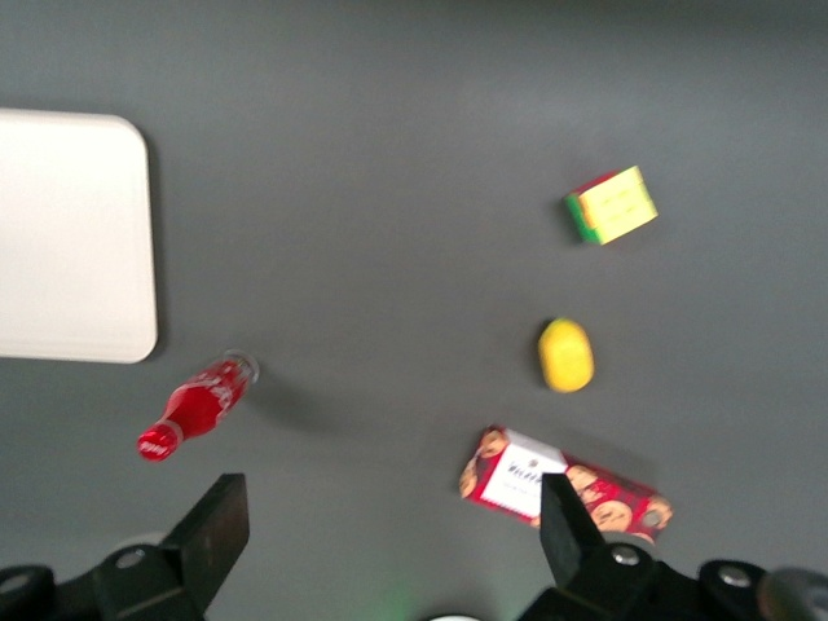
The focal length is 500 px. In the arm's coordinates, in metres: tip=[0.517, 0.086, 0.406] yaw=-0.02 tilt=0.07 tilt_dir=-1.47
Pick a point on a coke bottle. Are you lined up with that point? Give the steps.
Coke bottle: pixel (205, 397)
Where the gripper would land: (409, 284)
Error right in the image: about -0.196 m
Error up in the image: about -0.089 m
Image right, in the arm's axes = (cos(yaw), sin(yaw)) = (cos(-0.02), sin(-0.02)) = (1.000, -0.020)
Image up, in the arm's axes = (-sin(yaw), cos(yaw)) = (0.020, 1.000)
Move = error right * image right + error up * image up = -0.196 * (1.000, -0.020) + (-0.089) * (0.020, 1.000) = (-0.198, -0.085) m
Goal = tip + move = (0.517, 0.086) + (-0.198, -0.085) = (0.319, 0.001) m
Distance to move = sqrt((-0.198)^2 + (-0.085)^2) = 0.215 m
Lined up (within 0.02 m)? 0.215 >= 0.02, so no
